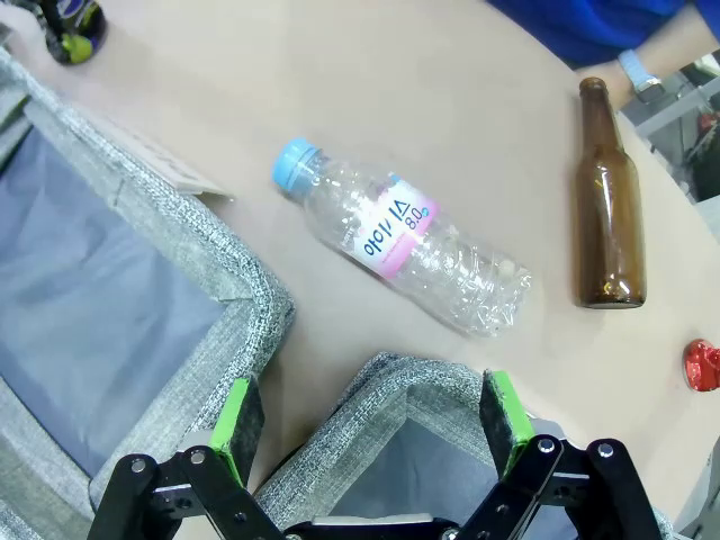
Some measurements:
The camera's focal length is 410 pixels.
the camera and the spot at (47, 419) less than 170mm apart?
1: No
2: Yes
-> 1
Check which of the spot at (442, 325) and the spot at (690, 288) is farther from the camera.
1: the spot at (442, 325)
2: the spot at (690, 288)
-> 2
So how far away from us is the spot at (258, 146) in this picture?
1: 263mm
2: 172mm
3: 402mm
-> 1
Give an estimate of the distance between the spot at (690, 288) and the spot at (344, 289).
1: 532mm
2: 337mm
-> 2
